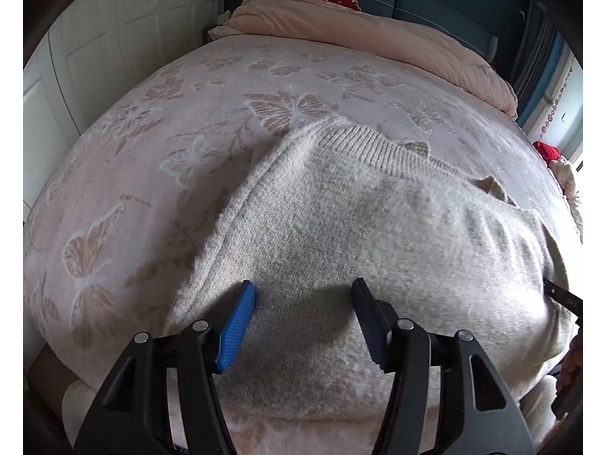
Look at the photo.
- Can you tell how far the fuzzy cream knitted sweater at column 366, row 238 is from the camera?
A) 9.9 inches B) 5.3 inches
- B)
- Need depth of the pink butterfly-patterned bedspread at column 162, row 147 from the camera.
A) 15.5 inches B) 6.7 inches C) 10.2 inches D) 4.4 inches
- B)
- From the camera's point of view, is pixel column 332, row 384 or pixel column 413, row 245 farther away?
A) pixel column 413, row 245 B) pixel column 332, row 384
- A)
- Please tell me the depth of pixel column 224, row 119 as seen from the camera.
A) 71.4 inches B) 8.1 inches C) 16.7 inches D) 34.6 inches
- B)
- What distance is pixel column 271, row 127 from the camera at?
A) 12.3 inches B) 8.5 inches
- B)
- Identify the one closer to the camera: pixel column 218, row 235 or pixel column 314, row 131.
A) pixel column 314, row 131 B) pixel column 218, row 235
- B)
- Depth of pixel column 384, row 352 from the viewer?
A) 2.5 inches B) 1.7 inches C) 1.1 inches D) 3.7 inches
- A)
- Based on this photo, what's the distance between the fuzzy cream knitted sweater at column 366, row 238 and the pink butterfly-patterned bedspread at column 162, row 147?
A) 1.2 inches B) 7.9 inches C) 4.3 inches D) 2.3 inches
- B)
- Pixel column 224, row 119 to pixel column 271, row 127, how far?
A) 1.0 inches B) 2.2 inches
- B)
